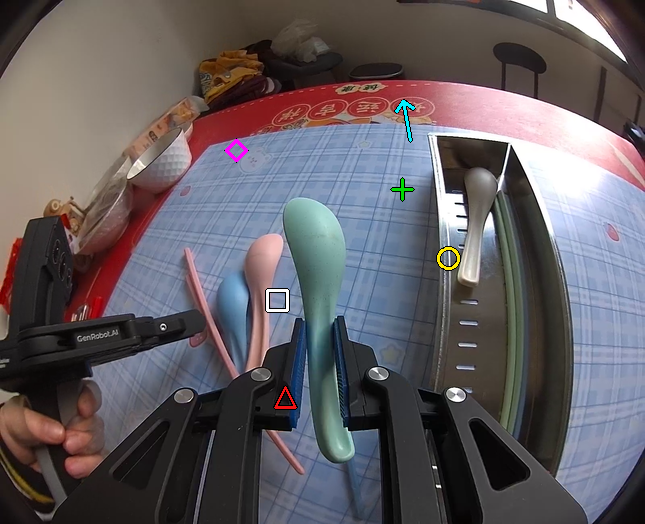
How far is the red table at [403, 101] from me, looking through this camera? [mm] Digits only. 323
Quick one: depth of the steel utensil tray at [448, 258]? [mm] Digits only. 137
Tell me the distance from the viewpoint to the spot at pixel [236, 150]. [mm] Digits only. 379
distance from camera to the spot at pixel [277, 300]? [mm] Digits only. 206
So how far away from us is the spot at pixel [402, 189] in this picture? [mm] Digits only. 227
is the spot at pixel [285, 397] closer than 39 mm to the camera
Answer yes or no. No
